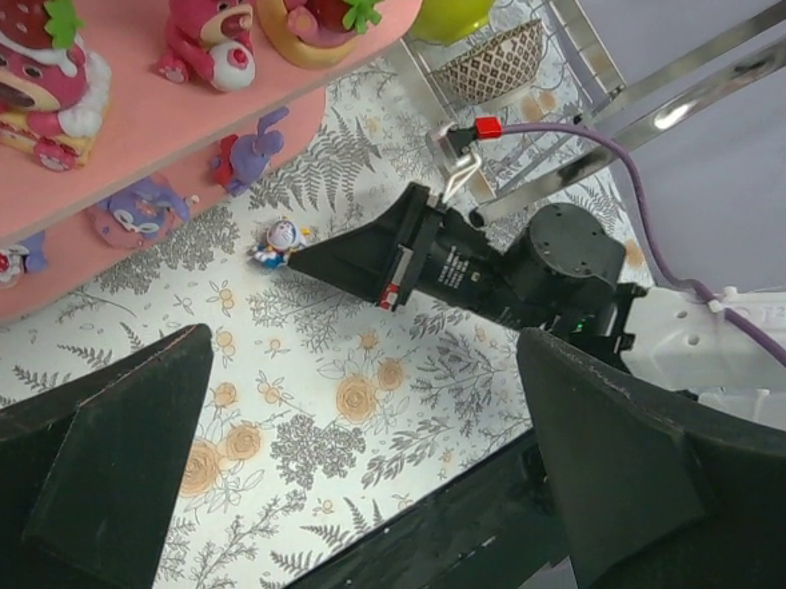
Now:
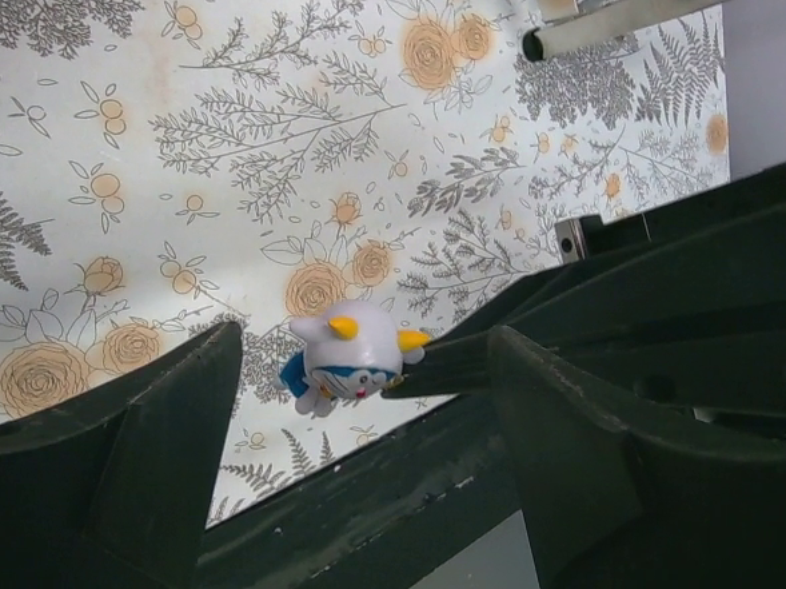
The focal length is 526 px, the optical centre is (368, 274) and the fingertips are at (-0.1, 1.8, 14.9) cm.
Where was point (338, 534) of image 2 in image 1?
[393, 587]
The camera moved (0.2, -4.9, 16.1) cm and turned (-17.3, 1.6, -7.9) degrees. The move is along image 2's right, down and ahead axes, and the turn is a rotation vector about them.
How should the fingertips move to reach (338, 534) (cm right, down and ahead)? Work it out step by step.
Same point in image 1: (393, 587)
Lens distortion: small
Without the rotation = (393, 587) rotated by (17.3, -1.6, 7.9) degrees = (348, 400)
Shift in y = 400 - 534 = -134 px
Pixels from centre = 400 - 274 = 126 px
Depth = (focal length · move down - pixels from centre · move ahead) / shift = (526 · (-4.9) - 126 · 16.1) / (-134) = (-2577.4 - 2028.6) / (-134) = -4606 / (-134) = 34.4 cm
Right of the camera ≈ -2.0 cm
Down from the camera ≈ 17.2 cm
Offset = (right, down, depth) - fingertips = (-2.0, 17.2, 34.4) - (-0.1, 1.8, 14.9) = (-1.9, 15.4, 19.5) cm
Would closing now pinch that exact spot? no
